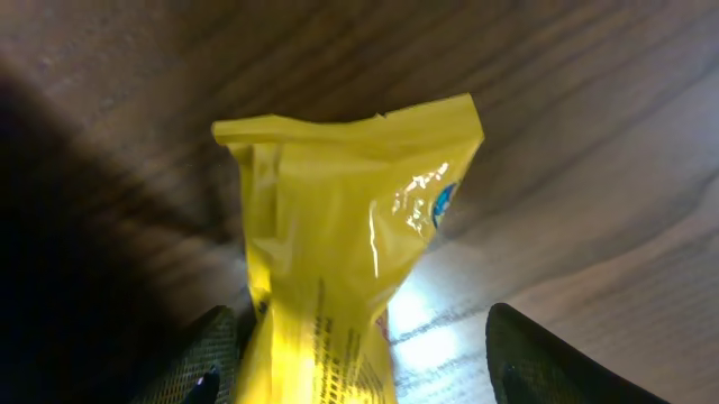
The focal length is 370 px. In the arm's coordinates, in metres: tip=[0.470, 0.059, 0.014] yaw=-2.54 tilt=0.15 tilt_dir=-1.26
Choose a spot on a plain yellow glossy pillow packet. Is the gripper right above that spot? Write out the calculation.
Plain yellow glossy pillow packet: pixel (338, 258)
Going straight down, the gripper lands at: (355, 334)
Gap right in the picture ≈ -0.004 m
Gap up in the picture ≈ 0.024 m
Picture right, in the arm's axes = (cos(yaw), sin(yaw)) = (cos(-2.54), sin(-2.54)) = (-0.824, -0.566)
Picture up, in the arm's axes = (-sin(yaw), cos(yaw)) = (0.566, -0.824)
Move = gap right × picture right + gap up × picture up = -0.004 × (-0.824, -0.566) + 0.024 × (0.566, -0.824) = (0.017, -0.018) m
New position = tip + move = (0.470, 0.059) + (0.017, -0.018) = (0.487, 0.041) m
Length of the move = √(0.017² + (-0.018)²) = 0.025 m
Lined up (within 0.02 m)? 0.025 ≥ 0.02, so no
